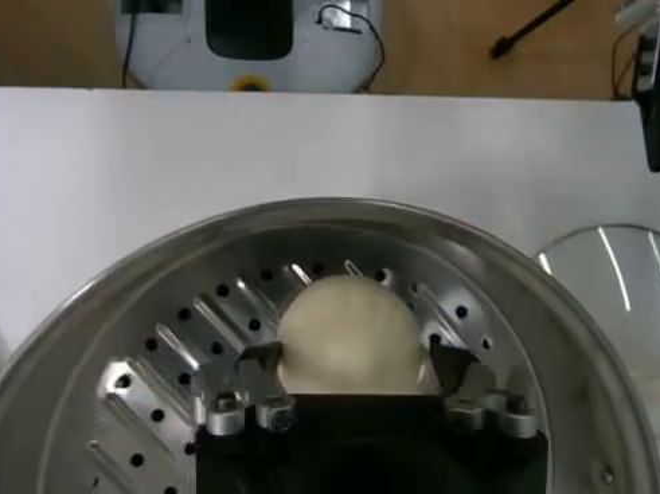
<question>distance camera the baozi at pixel column 348, row 336
(Unit: inches) Just the number.</question>
<answer>8.9</answer>
<question>Is the spot at pixel column 75, row 55 or the spot at pixel column 268, row 310 the nearer one?</question>
<answer>spot at pixel column 268, row 310</answer>
<question>Find the real distance, not the image one, between the baozi at pixel column 348, row 336 and the spot at pixel column 12, row 250. (Unit: inches) Just the number.</question>
<answer>11.5</answer>
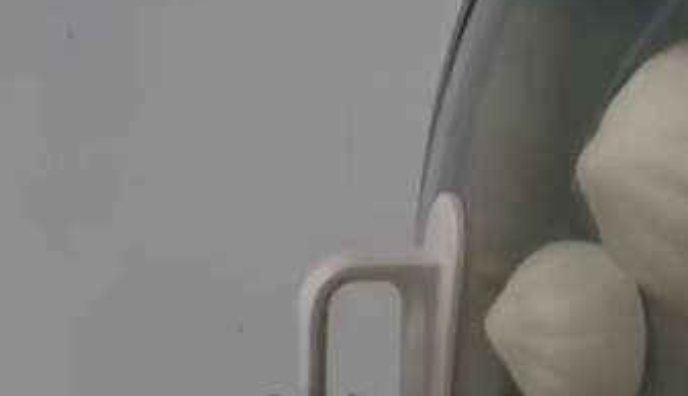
<question>distance camera the spot at pixel column 21, row 358
(Unit: inches) Just the number.</question>
<answer>20.3</answer>
<question>Is the spot at pixel column 37, row 99 or the spot at pixel column 601, row 350 the nearer one?</question>
<answer>spot at pixel column 601, row 350</answer>
<question>Find the real distance, not the image one, between the spot at pixel column 141, row 321 and the spot at pixel column 601, row 350. (Unit: inches) Just the number.</question>
<answer>14.6</answer>
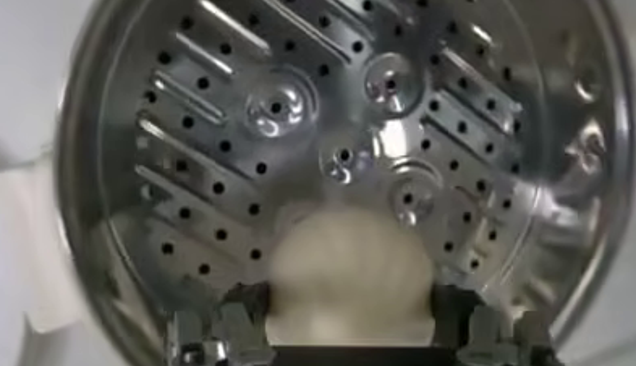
<question>distance camera the bun at pixel column 348, row 272
(Unit: inches) Just the number.</question>
<answer>8.6</answer>
<question>Is the spot at pixel column 415, row 256 or the spot at pixel column 541, row 114 the nearer one?</question>
<answer>spot at pixel column 415, row 256</answer>
<question>Find the real distance, not the image one, between the perforated tray at pixel column 335, row 81 and the bun at pixel column 348, row 272. (Unit: inches) Just the number.</question>
<answer>4.5</answer>
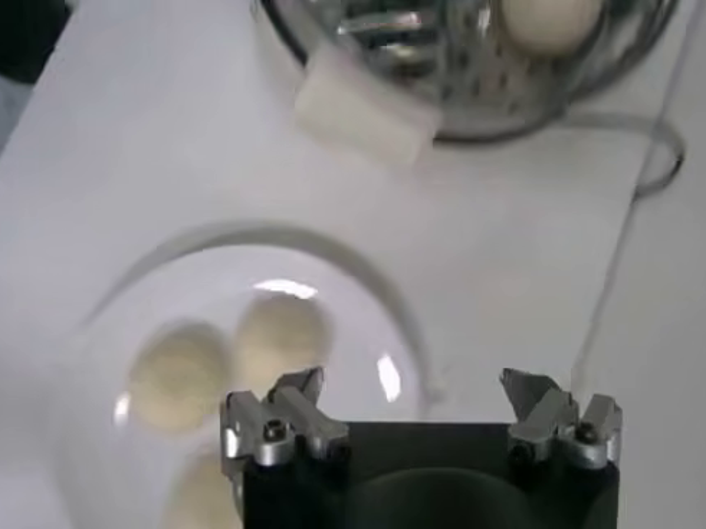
<question>distance camera the plate at pixel column 360, row 288
(Unit: inches) Just the number.</question>
<answer>16.3</answer>
<question>Find the real distance, not the image one, between the plate at pixel column 360, row 288 and the spot at pixel column 611, row 367. (Unit: inches) Just the number.</question>
<answer>11.0</answer>
